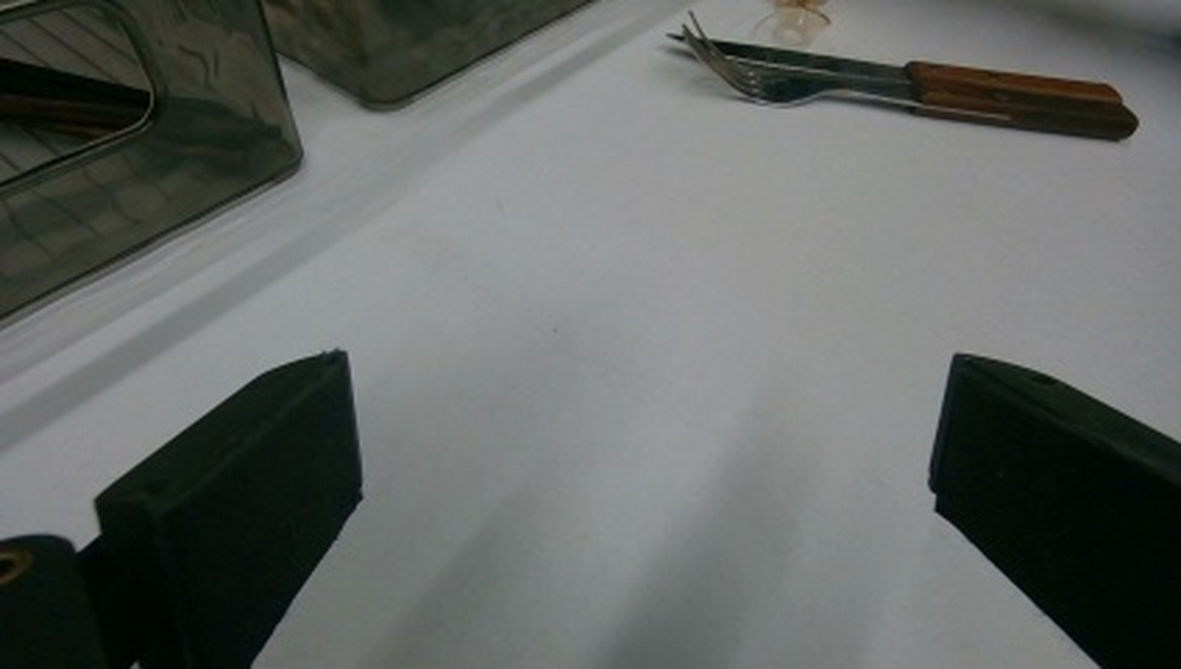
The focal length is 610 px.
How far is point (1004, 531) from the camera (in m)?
0.07
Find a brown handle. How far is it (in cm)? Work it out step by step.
Pixel: (962, 93)
Opposite edges: (915, 87), (1136, 115)
Apparent size = √((1136 - 915)² + (115 - 87)²) = 223 px
Physical size ≈ 9.6 cm
Distance = focal length × physical size / apparent size = 610 × 9.6 / 223 = 26.3 cm
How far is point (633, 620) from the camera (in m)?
0.12
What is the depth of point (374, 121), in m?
0.20
